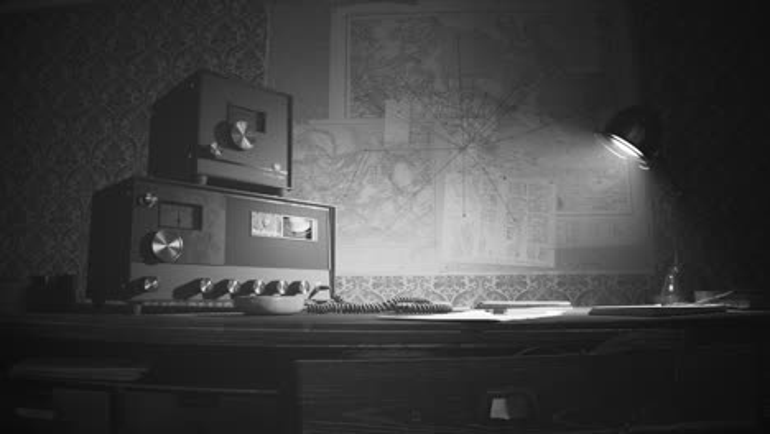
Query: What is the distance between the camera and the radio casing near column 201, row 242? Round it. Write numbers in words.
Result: one hundred three centimetres
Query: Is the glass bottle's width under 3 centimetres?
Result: no
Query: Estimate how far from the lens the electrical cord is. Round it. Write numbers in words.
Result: ninety-nine centimetres
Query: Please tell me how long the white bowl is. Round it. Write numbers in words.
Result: ten centimetres
